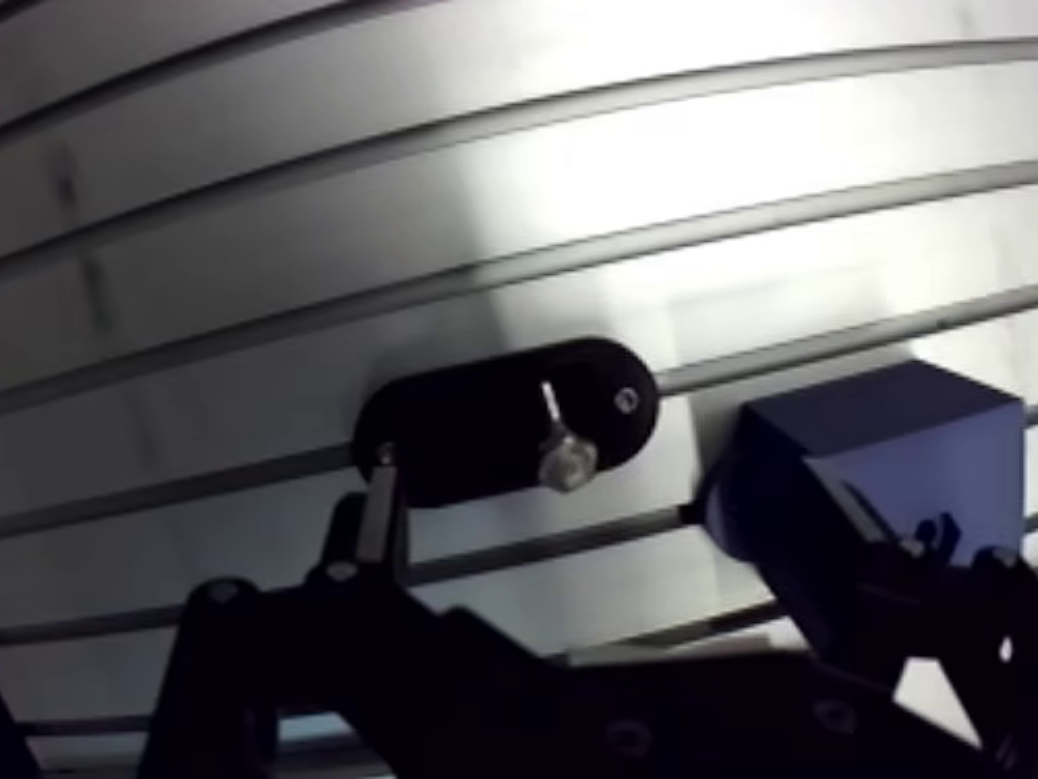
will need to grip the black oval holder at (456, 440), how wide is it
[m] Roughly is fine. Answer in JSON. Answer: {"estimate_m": 0.05}
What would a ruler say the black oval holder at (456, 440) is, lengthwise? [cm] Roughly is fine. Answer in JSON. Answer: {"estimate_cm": 10}
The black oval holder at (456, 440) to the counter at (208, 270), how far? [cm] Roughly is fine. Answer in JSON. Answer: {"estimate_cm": 10}
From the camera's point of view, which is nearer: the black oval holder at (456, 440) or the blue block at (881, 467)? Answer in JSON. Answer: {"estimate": "blue block"}
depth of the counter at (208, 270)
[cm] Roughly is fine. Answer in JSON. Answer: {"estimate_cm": 26}
